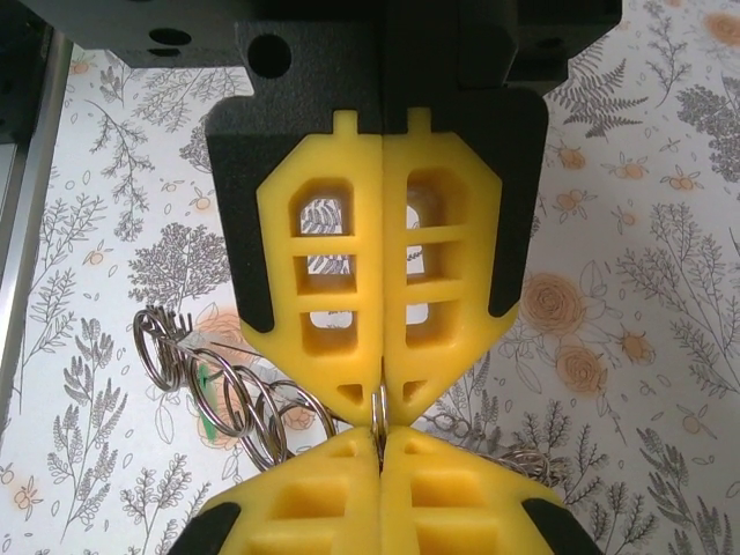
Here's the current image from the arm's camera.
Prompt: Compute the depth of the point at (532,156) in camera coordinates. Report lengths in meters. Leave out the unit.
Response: 0.075

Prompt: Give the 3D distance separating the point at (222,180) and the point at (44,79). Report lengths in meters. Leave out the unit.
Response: 0.372

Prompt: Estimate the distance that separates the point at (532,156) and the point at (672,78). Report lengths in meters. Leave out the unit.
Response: 0.387

